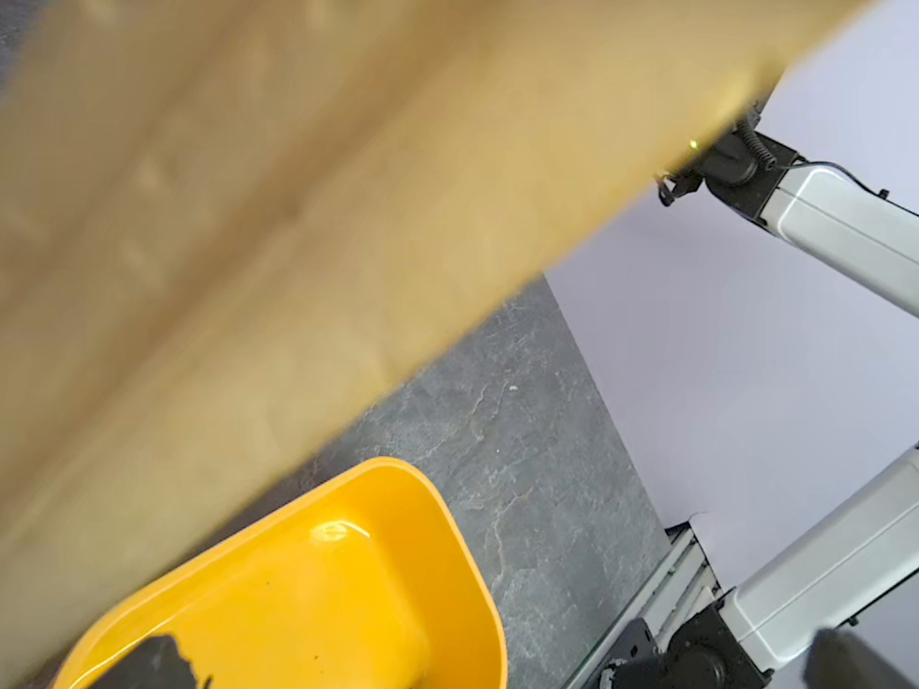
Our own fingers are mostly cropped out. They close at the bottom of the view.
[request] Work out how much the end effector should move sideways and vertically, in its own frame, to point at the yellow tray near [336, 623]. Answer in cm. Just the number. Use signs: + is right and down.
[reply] [-9.2, 25.3]
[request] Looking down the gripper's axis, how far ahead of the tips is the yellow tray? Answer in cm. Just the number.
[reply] 20.9
